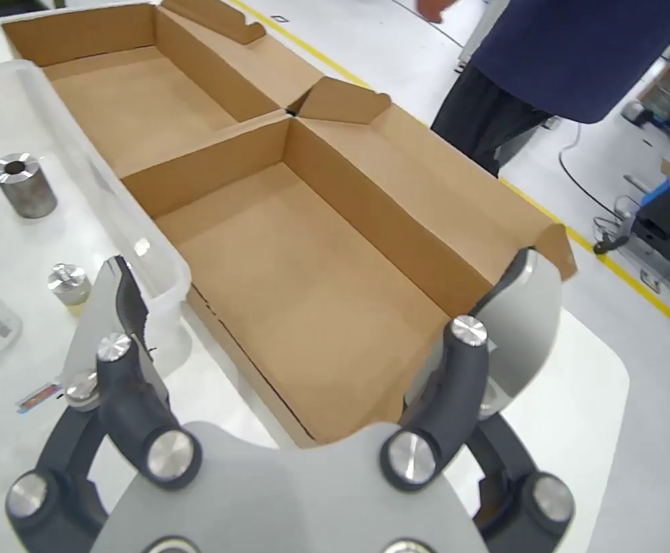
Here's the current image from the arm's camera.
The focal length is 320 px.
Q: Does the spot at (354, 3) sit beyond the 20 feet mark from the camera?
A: No.
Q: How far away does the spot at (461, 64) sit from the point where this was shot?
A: Roughly 8.7 feet from the viewpoint.
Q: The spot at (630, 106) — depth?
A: 10.8 feet, roughly.
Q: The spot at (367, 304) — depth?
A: Around 1.1 feet.
